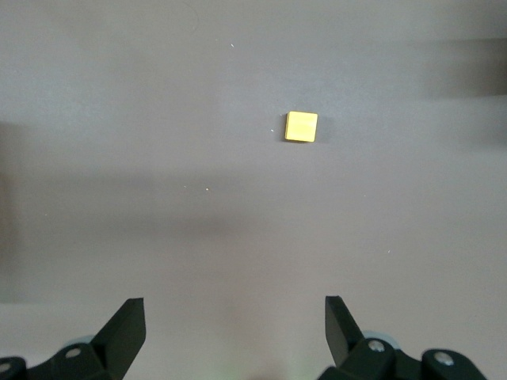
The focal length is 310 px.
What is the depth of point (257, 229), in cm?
62.8
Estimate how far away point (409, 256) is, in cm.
63.0
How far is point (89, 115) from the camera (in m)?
0.594
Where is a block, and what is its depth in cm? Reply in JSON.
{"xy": [300, 127], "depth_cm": 54.4}
